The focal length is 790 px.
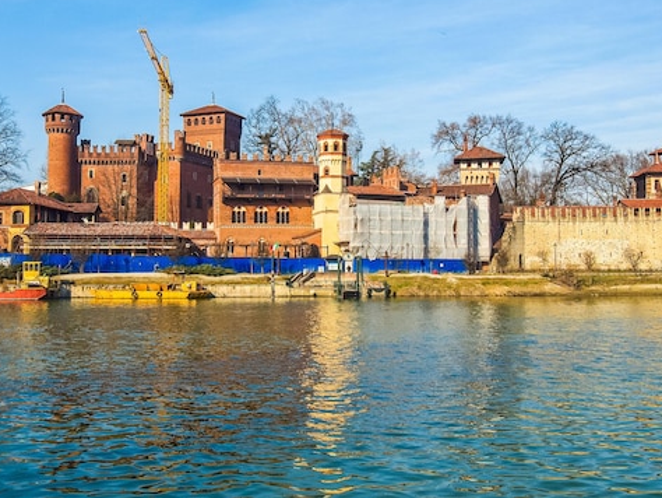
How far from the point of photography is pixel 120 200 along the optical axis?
78741mm

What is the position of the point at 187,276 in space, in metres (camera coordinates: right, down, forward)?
(-9.67, 1.84, 53.25)

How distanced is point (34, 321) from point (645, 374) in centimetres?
2588

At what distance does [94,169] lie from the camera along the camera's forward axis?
7866 centimetres

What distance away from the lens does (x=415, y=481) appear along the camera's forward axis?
420 inches

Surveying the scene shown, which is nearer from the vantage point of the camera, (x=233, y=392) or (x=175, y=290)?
(x=233, y=392)

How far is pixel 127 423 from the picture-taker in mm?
14293

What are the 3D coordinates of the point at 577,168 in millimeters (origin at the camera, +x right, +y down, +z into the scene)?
(22902, -7468, 73231)

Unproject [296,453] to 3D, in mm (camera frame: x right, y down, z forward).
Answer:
(-523, 3123, 12106)

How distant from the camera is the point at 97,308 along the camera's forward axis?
42448mm

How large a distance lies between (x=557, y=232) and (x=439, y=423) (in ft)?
174

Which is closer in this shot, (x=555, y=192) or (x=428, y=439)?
(x=428, y=439)

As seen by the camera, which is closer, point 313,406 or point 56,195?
point 313,406

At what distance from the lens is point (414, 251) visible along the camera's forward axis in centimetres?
6384

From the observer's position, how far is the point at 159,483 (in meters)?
10.7

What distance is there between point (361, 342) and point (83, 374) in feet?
32.5

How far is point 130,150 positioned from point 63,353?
58.2 meters

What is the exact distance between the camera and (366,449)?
40.5ft

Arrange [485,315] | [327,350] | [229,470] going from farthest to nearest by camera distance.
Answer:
[485,315] → [327,350] → [229,470]

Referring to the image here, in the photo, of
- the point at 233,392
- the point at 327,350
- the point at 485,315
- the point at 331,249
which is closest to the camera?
the point at 233,392

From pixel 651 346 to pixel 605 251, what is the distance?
40739mm

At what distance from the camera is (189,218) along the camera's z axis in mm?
77006

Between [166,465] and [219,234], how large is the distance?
2206 inches
